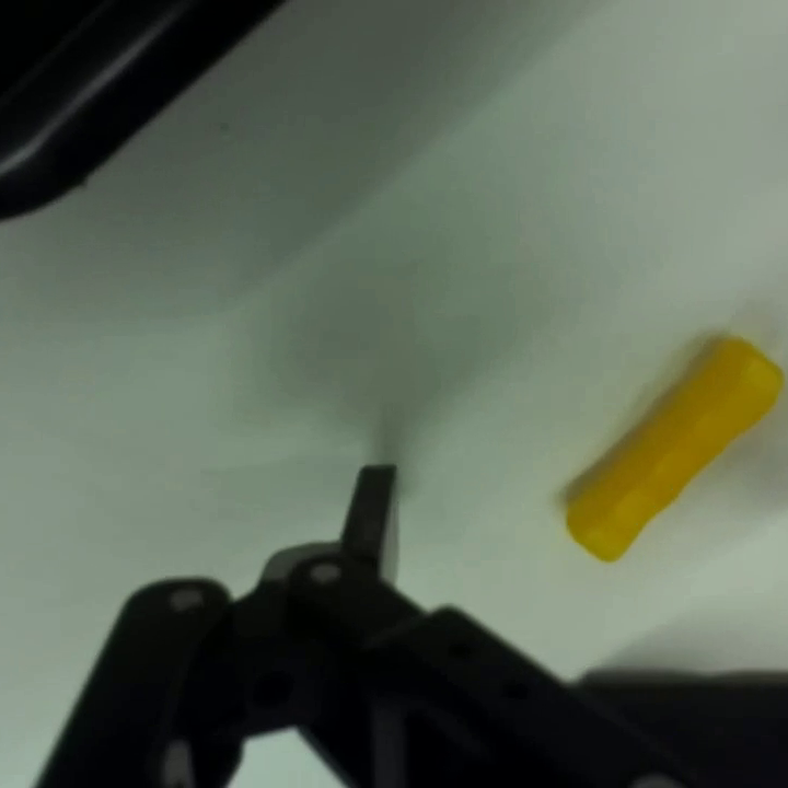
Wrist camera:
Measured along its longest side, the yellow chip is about 54 mm.
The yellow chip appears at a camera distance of 166 mm.
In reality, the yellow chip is 15 mm wide.
